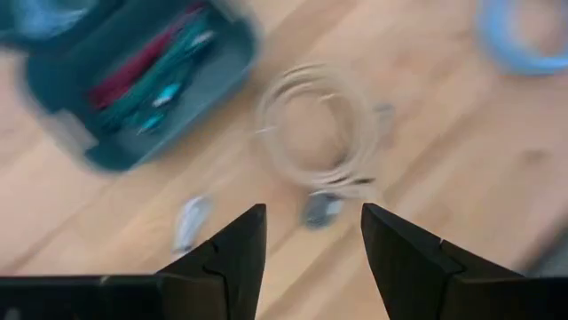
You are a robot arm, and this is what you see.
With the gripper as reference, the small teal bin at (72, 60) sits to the left.
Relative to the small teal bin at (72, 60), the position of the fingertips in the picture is lower.
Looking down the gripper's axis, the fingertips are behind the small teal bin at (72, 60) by 9 inches.
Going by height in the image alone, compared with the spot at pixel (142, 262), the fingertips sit higher.
